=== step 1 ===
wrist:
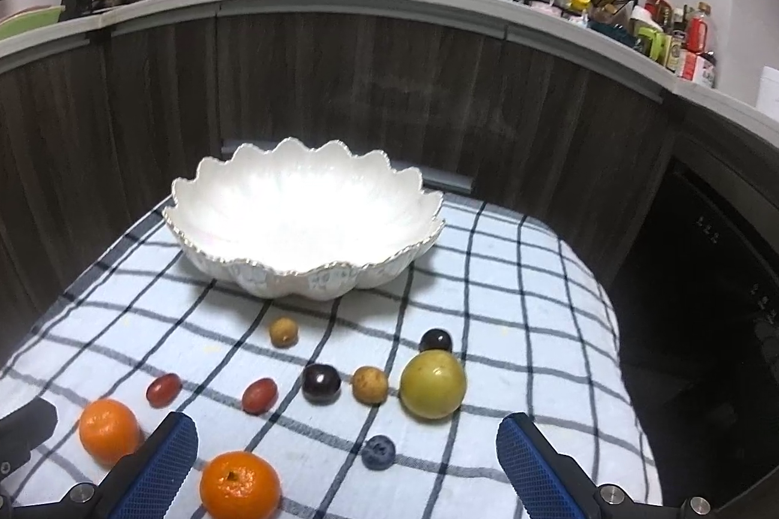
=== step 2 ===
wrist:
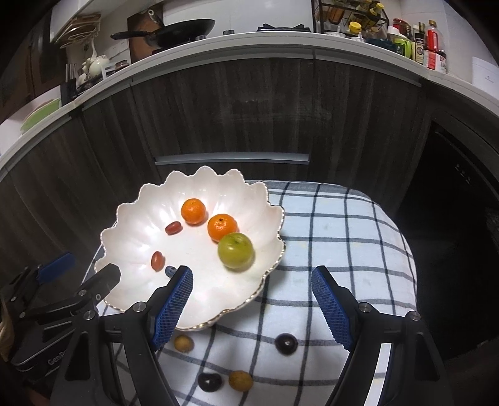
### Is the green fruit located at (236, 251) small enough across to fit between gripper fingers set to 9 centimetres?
Yes.

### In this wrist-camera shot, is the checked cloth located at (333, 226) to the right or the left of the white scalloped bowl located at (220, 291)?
Right.

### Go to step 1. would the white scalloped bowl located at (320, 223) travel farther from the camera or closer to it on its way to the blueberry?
Closer.

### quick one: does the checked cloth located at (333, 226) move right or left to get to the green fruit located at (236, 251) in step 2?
Left.

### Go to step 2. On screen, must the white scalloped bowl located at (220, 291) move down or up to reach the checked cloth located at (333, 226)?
Up.

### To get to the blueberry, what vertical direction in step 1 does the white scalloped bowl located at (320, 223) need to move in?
Down.

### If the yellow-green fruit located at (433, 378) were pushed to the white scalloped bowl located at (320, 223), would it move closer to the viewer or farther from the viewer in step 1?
Farther.

